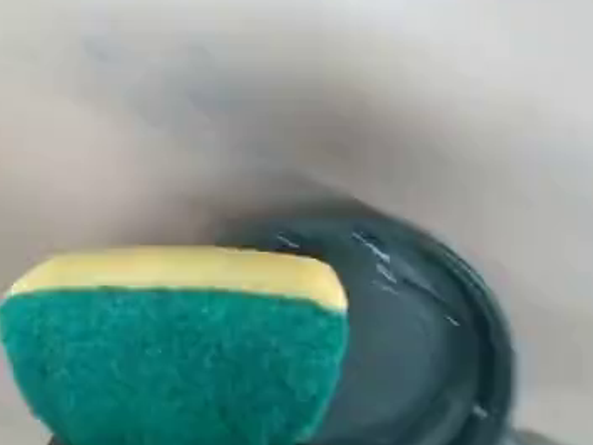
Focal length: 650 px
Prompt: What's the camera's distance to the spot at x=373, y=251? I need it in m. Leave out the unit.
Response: 0.28

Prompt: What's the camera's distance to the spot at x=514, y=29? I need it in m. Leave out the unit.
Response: 0.25

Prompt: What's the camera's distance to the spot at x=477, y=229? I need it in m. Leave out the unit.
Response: 0.28

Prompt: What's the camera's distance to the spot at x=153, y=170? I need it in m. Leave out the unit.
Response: 0.27

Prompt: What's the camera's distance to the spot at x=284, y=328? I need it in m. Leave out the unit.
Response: 0.12

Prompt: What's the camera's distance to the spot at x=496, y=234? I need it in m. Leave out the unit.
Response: 0.28

